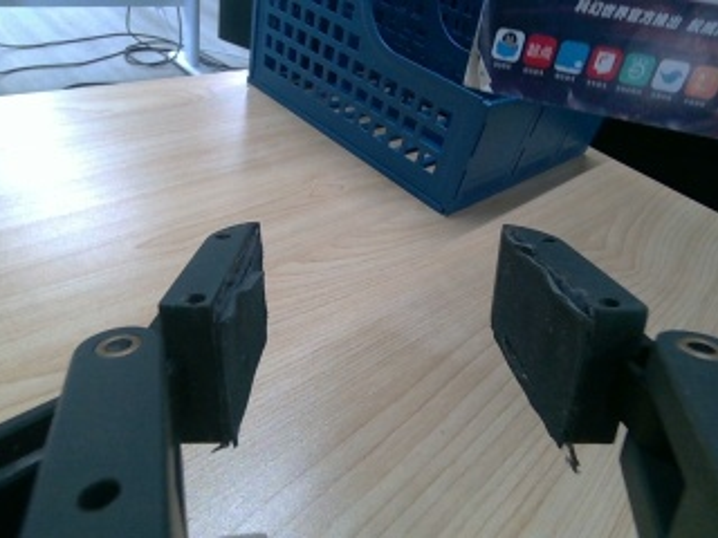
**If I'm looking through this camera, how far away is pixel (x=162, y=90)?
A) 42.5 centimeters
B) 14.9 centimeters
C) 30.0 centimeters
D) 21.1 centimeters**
A) 42.5 centimeters

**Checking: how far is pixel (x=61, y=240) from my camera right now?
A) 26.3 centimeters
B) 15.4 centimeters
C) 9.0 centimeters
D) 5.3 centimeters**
A) 26.3 centimeters

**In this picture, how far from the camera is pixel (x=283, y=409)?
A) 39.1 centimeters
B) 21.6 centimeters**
B) 21.6 centimeters

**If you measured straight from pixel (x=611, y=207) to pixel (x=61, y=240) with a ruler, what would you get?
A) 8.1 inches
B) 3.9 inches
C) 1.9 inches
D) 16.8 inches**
D) 16.8 inches

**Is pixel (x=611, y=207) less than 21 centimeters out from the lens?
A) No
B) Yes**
A) No

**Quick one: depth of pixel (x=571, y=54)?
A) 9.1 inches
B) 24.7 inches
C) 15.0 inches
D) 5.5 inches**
A) 9.1 inches

